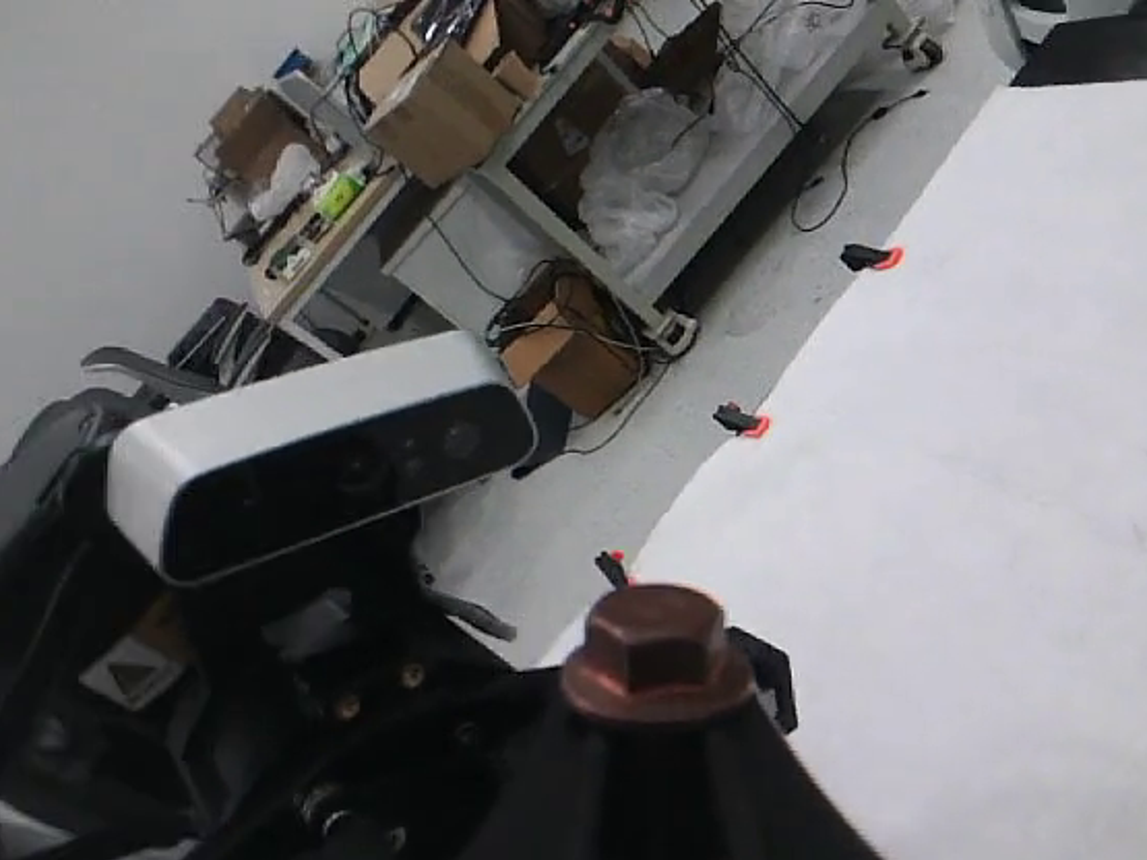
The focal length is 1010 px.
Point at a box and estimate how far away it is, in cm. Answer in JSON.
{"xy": [445, 114], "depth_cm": 224.4}
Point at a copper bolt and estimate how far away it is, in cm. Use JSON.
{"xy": [656, 662], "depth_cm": 9.8}
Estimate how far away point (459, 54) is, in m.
2.251
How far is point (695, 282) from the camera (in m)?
2.838
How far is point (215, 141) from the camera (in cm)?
365.6
